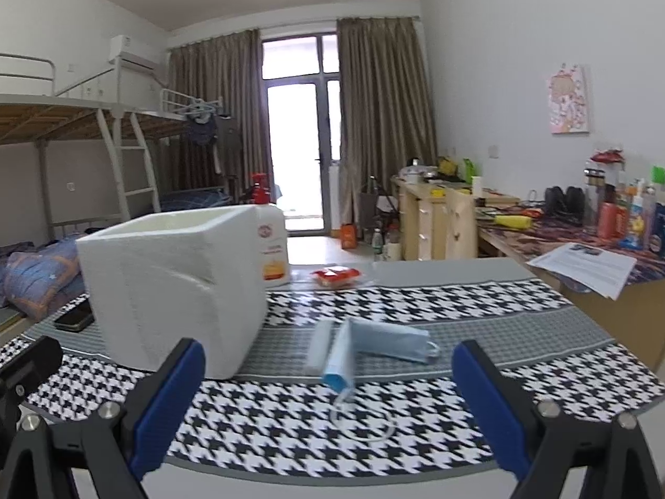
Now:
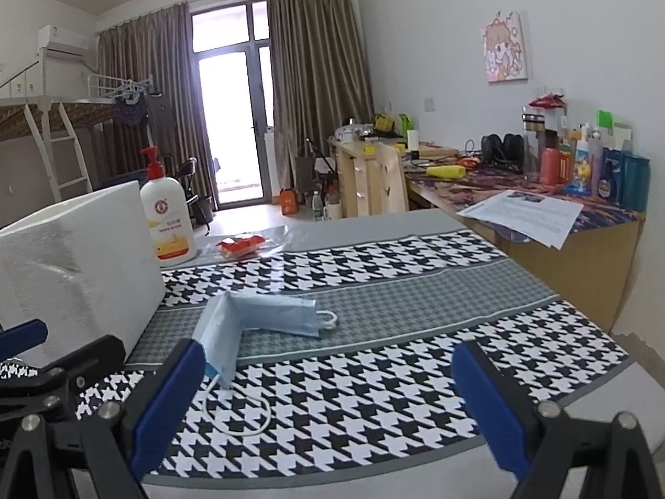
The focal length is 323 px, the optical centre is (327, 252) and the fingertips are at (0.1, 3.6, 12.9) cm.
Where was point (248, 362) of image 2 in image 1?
[364, 380]
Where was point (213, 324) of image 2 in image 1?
[341, 345]
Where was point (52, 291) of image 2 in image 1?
[179, 298]
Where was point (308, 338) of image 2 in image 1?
[416, 363]
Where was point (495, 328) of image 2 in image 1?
[566, 363]
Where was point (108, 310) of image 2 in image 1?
[230, 322]
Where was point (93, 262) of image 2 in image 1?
[224, 276]
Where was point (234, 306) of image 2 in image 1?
[353, 331]
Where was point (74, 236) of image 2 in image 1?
[214, 249]
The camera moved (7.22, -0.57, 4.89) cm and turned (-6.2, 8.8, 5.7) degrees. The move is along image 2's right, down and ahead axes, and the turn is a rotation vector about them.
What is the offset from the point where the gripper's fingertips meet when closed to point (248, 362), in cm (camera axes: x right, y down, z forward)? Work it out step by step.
In image 1: (364, 380)
Lens distortion: too large to triangulate
Estimated depth ~ 27.5 cm
Right of the camera ~ -7.2 cm
Down from the camera ~ 10.0 cm
From the fingertips = (right, down, depth) - fingertips = (-7.2, 10.0, 27.5) - (0.1, 3.6, 12.9) = (-7.3, 6.4, 14.6) cm
Between the fingers? no
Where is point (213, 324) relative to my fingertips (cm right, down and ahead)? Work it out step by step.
In image 1: (341, 345)
Lens distortion: too large to triangulate
Estimated depth ~ 26.2 cm
Right of the camera ~ -9.9 cm
Down from the camera ~ 6.2 cm
From the fingertips = (right, down, depth) - fingertips = (-9.9, 6.2, 26.2) - (0.1, 3.6, 12.9) = (-10.0, 2.6, 13.3) cm
Between the fingers? no
